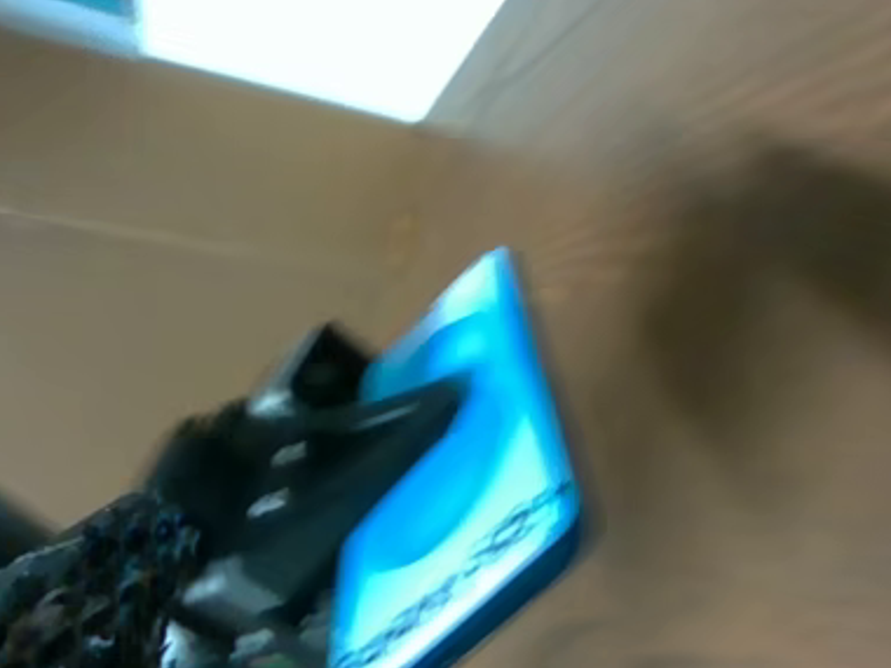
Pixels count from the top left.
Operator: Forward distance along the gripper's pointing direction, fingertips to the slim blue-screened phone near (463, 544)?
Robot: about 5.3 cm
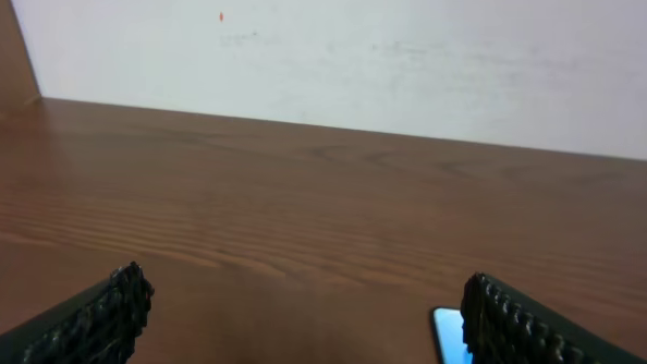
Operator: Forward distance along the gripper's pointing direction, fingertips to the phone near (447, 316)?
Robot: about 13.5 cm
